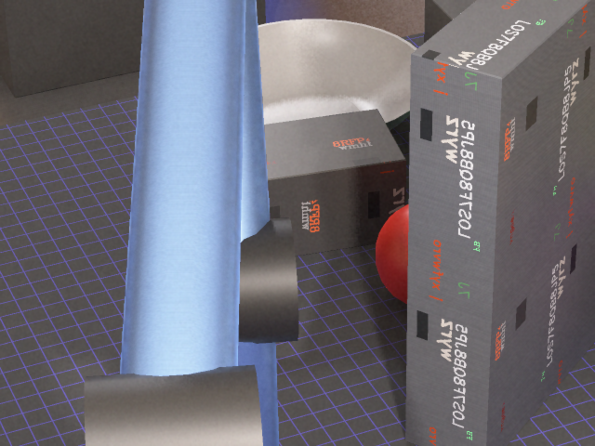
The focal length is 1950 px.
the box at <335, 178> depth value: 1373 millimeters.
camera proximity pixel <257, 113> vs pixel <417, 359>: Pixel <257, 113>.
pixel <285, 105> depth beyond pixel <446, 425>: 378 millimeters.
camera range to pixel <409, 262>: 1150 millimeters.
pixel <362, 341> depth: 1315 millimeters.
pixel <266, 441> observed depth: 1080 millimeters.
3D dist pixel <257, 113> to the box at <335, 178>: 350 millimeters.
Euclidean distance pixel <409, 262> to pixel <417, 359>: 69 millimeters.
